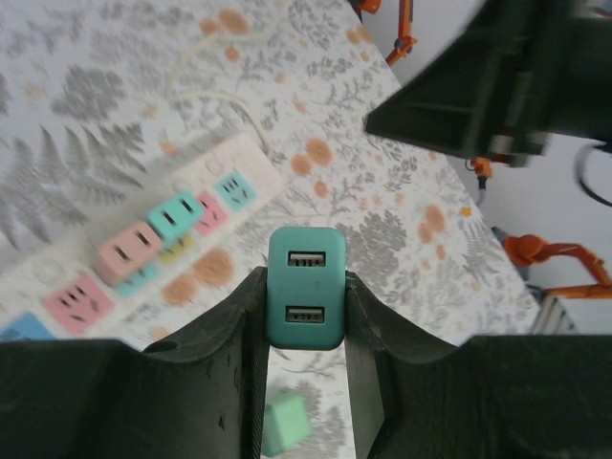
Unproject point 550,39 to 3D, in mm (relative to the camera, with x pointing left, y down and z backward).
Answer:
(-114, -87, -170)

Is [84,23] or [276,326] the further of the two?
[84,23]

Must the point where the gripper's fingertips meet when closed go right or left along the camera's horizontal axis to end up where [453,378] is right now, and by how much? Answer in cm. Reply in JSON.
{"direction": "right", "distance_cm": 1.7}

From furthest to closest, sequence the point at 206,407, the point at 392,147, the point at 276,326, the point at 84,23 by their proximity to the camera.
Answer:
the point at 392,147 → the point at 84,23 → the point at 276,326 → the point at 206,407

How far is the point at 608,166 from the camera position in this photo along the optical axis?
1.846 feet

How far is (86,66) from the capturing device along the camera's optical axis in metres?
0.363

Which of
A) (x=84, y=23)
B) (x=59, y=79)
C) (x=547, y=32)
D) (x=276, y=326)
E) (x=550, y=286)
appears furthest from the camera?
(x=550, y=286)

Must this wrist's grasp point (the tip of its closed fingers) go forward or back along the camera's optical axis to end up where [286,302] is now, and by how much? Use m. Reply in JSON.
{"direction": "back", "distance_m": 0.025}

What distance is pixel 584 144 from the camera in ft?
1.865

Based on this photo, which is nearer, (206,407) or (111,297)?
(206,407)

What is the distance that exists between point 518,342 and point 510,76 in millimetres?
193

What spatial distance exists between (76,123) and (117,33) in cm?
12.1

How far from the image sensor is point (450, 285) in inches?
21.67

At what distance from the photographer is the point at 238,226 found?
1.196 feet

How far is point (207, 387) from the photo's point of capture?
0.063 meters

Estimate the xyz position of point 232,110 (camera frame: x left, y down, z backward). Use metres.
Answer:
(0.082, -0.141, -0.440)

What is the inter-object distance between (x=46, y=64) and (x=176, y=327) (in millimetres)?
271

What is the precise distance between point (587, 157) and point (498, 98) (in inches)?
20.38

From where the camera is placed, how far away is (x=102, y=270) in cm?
28.8

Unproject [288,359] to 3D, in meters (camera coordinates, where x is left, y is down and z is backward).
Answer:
(0.014, 0.130, -0.379)

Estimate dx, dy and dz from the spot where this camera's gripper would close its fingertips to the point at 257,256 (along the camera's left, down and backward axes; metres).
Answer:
(0.049, 0.009, -0.248)

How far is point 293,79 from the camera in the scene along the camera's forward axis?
1.675 ft

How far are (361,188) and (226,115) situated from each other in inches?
8.00

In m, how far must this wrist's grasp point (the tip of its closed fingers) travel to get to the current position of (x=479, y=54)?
0.150

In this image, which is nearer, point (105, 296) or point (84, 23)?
point (105, 296)

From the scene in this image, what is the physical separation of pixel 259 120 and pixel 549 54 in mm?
334

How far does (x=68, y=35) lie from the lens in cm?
36.3
